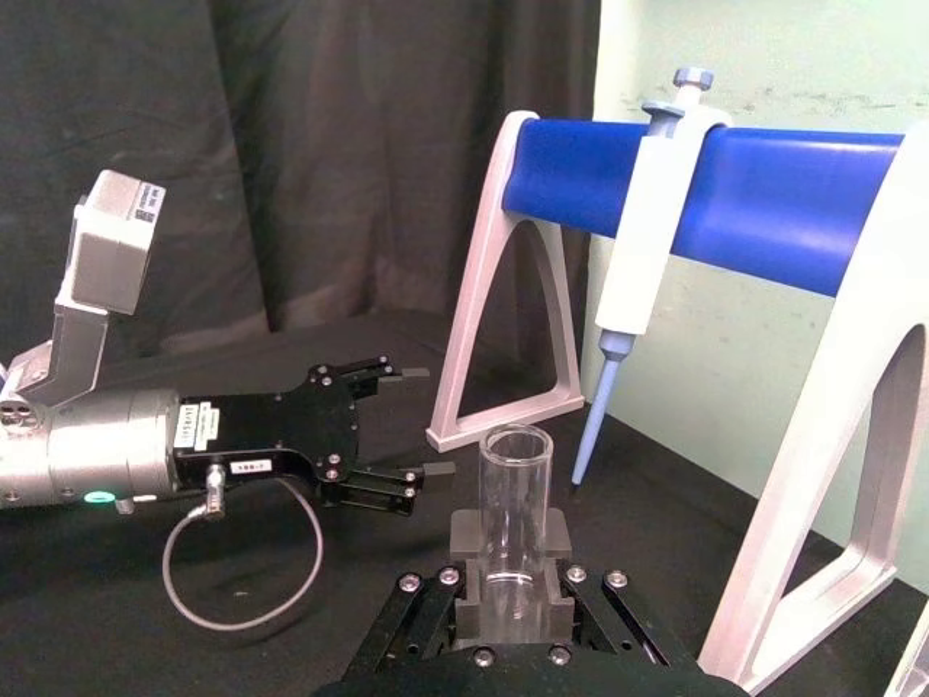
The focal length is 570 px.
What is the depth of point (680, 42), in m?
0.712
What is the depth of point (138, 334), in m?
0.666
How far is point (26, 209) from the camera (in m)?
0.566
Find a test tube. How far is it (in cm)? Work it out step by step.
Position in the image: (514, 449)
Opposite edges: (480, 532), (542, 534)
Size in the image = √((542 − 480)² + (534 − 532)²) = 62 px
True size ≈ 1.6 cm
Depth = focal length × true size / size in the image = 570 × 1.6 / 62 = 14.7 cm
